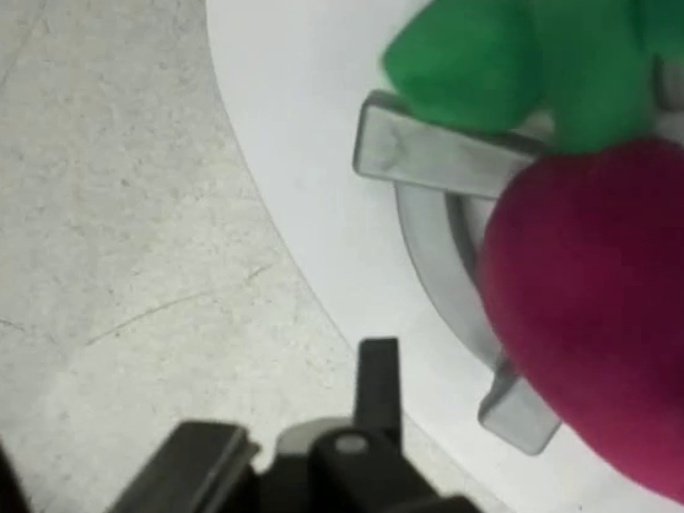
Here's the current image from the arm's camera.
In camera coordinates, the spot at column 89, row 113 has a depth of 77.1 cm.
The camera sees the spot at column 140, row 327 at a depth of 85.1 cm.
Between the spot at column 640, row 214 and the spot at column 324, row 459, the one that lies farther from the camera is the spot at column 640, row 214.
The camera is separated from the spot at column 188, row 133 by 74.7 cm.
